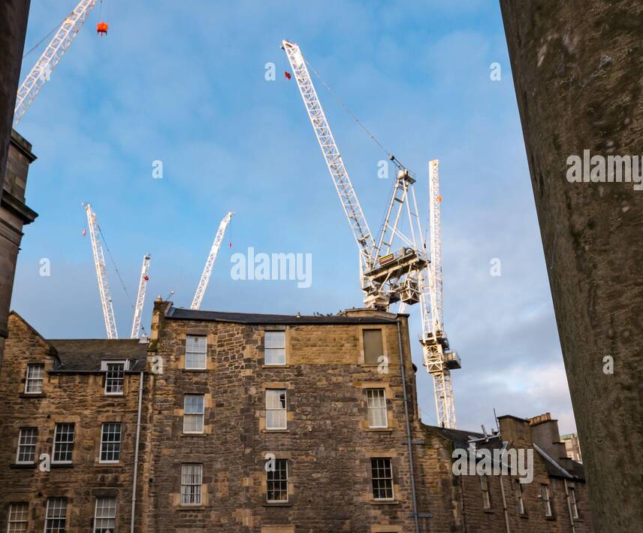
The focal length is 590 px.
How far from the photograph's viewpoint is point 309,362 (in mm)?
29711

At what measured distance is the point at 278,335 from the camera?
99.8 feet

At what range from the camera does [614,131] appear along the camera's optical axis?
1.54 metres

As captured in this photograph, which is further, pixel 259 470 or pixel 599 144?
pixel 259 470

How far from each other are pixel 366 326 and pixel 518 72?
29389 mm

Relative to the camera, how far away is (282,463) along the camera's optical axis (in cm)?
2732

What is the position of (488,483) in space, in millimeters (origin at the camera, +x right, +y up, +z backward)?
(8920, -11674, -31916)

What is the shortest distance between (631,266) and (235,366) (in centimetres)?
2888

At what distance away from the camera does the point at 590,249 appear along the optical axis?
1506mm

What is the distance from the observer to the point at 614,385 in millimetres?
1378

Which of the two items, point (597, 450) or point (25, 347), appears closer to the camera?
point (597, 450)

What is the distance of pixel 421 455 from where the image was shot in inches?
1120

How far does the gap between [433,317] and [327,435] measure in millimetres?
53745

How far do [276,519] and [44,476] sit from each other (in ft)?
36.5

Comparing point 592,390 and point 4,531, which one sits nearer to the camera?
point 592,390

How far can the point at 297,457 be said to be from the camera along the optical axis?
27464 mm

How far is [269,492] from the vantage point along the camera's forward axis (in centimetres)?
2662

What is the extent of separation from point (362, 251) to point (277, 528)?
54633 millimetres

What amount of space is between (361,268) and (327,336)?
1872 inches

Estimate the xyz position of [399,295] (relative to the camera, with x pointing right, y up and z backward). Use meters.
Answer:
(8.99, -3.55, -69.64)

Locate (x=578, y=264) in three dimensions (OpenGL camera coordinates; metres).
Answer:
(0.64, 0.00, -1.55)
